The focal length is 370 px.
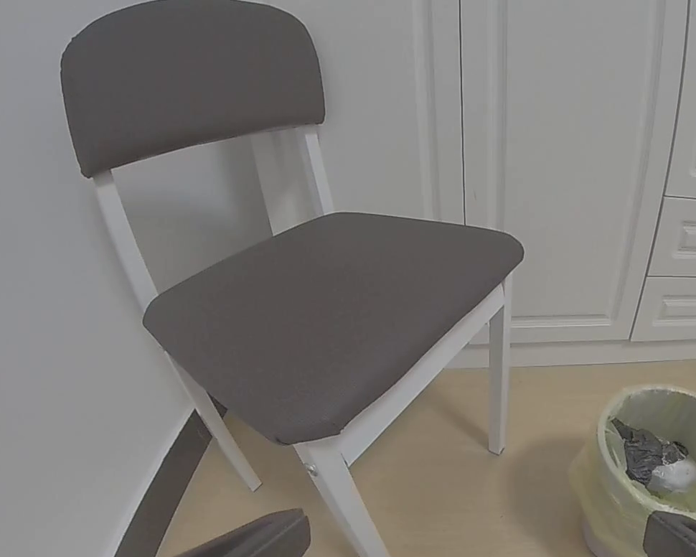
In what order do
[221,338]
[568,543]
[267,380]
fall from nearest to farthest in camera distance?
[267,380] → [221,338] → [568,543]

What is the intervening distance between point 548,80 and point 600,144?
0.149m

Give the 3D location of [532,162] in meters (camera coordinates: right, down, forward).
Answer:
(0.317, -0.220, 0.606)

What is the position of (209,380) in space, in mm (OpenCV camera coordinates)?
(-121, 82, 316)

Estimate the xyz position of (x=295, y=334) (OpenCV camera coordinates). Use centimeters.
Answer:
(-4.7, 4.9, 33.9)

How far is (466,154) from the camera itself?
63.7 centimetres

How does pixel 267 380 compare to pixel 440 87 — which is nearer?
pixel 267 380

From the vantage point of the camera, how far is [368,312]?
1.144 feet

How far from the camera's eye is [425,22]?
1.830ft

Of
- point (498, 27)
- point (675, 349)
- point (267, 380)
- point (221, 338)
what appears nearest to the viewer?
point (267, 380)

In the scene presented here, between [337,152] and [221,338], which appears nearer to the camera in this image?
[221,338]

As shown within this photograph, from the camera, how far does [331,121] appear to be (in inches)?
26.62

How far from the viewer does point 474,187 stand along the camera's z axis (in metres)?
0.660

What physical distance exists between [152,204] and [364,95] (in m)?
0.465

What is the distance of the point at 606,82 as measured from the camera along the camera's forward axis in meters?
0.502

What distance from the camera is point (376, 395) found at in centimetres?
27.2

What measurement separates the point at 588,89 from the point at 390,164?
0.376 meters

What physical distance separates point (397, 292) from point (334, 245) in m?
0.177

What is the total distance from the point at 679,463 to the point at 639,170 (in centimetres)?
53.0

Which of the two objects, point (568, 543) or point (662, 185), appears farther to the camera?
point (662, 185)

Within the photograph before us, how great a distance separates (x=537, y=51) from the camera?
522mm

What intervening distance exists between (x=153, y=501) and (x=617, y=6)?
120.5cm

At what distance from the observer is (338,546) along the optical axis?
21.55 inches
